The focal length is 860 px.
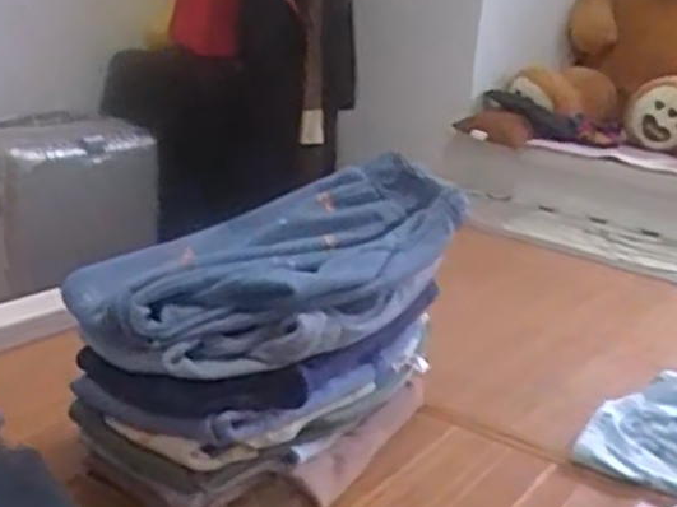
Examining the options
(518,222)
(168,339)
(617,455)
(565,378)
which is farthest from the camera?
(518,222)

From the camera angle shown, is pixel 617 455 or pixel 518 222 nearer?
pixel 617 455

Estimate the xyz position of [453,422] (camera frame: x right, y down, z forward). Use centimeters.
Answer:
(12.7, 18.7, 95.0)

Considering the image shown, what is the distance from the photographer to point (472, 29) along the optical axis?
197.4 centimetres

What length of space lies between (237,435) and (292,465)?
87 mm

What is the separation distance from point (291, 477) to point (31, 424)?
26.9 centimetres

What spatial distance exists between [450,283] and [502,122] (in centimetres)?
61.3

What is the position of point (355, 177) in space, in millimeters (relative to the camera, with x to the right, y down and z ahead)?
(17, -75, 853)

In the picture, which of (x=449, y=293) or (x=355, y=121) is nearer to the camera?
(x=449, y=293)

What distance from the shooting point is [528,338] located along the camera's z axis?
1170 mm

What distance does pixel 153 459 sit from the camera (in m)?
0.734

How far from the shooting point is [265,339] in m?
0.711

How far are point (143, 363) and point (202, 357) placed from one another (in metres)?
0.053

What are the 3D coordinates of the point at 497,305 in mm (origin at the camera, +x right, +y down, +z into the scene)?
(233, 76, 1250)

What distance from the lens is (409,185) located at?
33.00 inches

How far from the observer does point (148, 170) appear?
66.86 inches

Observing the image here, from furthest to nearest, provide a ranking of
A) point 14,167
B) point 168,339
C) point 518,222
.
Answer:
point 518,222
point 14,167
point 168,339

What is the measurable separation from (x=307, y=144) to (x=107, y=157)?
0.386 meters

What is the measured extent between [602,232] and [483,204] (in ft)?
0.825

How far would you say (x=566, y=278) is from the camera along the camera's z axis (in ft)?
4.522

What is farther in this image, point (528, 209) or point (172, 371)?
point (528, 209)

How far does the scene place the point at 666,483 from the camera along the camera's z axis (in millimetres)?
839

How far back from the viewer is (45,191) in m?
1.598
